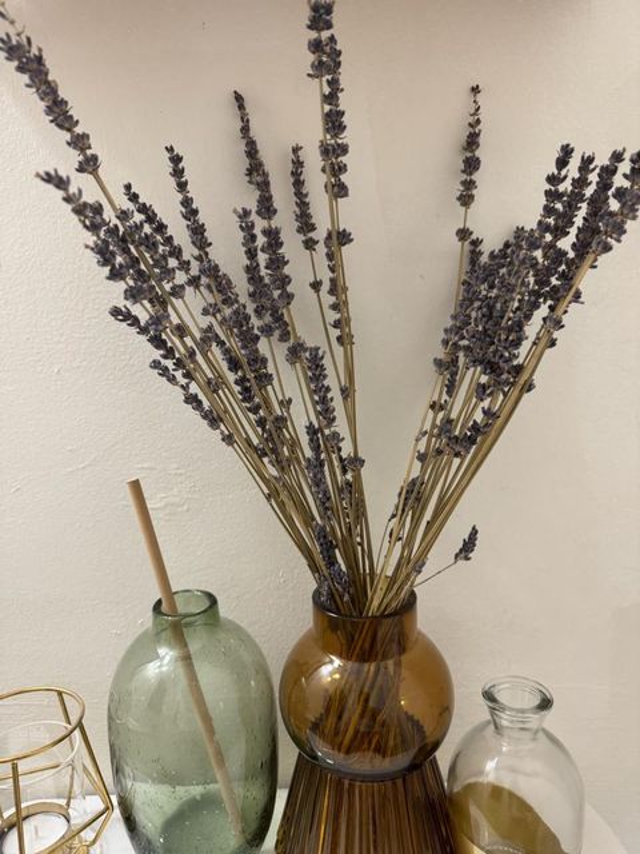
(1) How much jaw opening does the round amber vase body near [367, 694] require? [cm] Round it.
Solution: 9
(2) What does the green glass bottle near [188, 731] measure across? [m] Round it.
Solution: 0.09
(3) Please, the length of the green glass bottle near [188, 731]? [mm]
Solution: 138
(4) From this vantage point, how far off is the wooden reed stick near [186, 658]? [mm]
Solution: 584
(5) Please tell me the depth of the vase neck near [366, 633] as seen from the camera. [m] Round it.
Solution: 0.55
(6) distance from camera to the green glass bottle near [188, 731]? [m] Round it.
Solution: 0.58
